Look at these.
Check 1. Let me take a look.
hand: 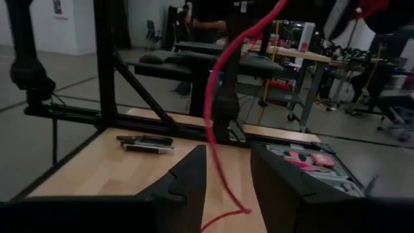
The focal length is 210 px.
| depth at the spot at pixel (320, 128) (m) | 2.95 |
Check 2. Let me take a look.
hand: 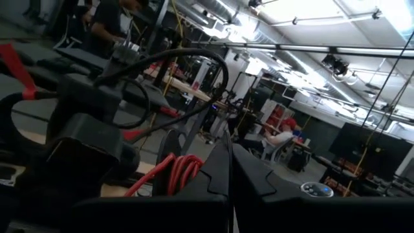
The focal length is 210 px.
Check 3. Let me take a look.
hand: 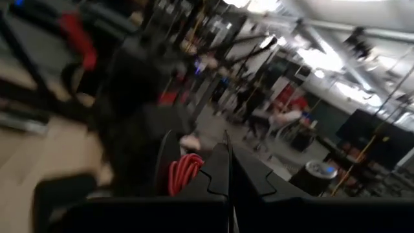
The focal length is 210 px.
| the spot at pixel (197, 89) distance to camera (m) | 3.37 |
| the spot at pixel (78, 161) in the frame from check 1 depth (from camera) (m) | 0.51 |
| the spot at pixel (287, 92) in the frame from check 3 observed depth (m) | 4.41 |
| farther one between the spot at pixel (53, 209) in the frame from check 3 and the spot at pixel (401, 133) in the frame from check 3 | spot at pixel (401, 133) in the frame from check 3 |
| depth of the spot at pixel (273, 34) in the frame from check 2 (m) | 4.72 |
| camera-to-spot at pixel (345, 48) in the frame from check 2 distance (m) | 2.66 |
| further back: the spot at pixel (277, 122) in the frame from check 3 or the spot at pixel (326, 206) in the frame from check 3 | spot at pixel (277, 122) in the frame from check 3 |
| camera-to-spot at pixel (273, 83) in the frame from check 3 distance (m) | 4.35 |
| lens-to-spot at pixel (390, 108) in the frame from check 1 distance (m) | 3.06 |
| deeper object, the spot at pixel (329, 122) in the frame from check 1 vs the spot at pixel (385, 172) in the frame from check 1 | spot at pixel (329, 122) in the frame from check 1 |
